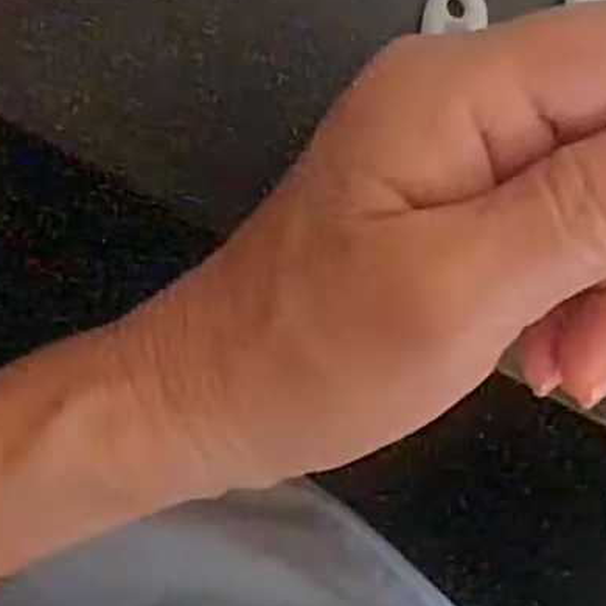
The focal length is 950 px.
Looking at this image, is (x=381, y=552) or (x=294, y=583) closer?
(x=294, y=583)

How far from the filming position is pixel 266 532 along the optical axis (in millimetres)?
313

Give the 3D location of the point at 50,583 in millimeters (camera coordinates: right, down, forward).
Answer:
(-65, 72, 253)

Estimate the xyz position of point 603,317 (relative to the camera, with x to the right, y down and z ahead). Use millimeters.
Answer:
(60, 3, 189)

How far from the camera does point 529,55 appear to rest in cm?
16.0

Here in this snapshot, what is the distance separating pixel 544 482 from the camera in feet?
1.611

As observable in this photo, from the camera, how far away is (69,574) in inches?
10.22

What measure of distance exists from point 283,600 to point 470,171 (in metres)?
0.181

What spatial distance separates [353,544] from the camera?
13.39 inches

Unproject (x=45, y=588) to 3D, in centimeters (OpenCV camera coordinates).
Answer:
(-6.6, 7.3, 25.1)

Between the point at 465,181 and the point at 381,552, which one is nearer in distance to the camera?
the point at 465,181

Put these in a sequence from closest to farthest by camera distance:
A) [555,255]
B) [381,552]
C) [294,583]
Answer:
1. [555,255]
2. [294,583]
3. [381,552]

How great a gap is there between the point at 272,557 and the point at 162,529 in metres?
0.038

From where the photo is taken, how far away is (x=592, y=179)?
156mm

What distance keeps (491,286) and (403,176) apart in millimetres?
23

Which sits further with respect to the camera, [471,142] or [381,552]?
[381,552]

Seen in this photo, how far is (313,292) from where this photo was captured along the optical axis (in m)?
0.162

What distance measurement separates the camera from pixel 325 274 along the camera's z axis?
0.161 m

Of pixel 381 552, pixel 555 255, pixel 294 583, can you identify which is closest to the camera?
pixel 555 255

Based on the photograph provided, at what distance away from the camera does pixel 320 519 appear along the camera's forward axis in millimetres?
335

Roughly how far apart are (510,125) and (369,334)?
43mm

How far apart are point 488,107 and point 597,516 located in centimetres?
37.5
